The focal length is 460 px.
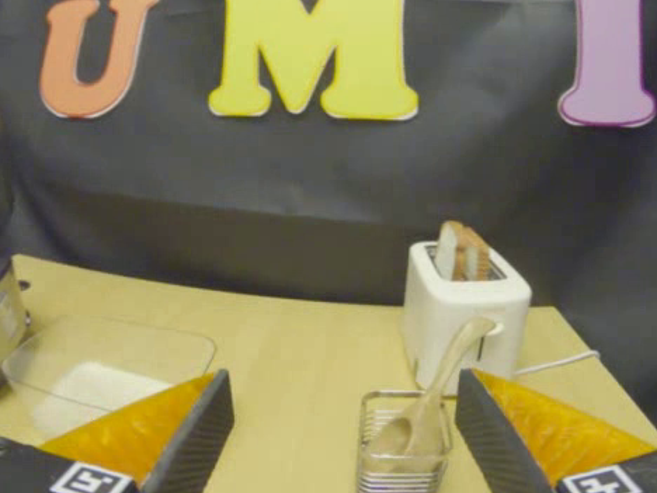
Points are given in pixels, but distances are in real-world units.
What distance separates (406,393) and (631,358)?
0.488 m

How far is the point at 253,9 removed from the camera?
661 mm

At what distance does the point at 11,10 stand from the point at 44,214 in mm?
593

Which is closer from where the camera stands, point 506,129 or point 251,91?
point 506,129

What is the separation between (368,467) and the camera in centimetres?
35.2

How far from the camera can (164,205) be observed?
31.87 inches

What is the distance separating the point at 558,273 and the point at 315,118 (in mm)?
481

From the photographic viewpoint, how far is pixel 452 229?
1.867 feet

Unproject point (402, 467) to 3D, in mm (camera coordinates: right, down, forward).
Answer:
(60, 211, 343)

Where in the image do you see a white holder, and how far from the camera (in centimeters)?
[463, 302], 46.3 centimeters

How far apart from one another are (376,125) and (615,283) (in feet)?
1.564

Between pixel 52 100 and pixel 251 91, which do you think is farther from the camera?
pixel 52 100

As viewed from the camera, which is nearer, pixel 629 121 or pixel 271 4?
pixel 629 121

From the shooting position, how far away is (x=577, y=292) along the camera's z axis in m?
0.682

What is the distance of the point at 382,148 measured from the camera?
66.6 cm

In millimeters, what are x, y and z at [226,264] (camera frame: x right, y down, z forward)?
(-184, 38, 827)

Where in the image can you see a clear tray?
(103,365)

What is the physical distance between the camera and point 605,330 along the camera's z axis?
2.159 feet

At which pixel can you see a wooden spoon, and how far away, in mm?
(440, 379), 410 mm

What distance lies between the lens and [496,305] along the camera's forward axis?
18.14 inches

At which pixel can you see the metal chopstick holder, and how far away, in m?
(402, 471), 0.344 m
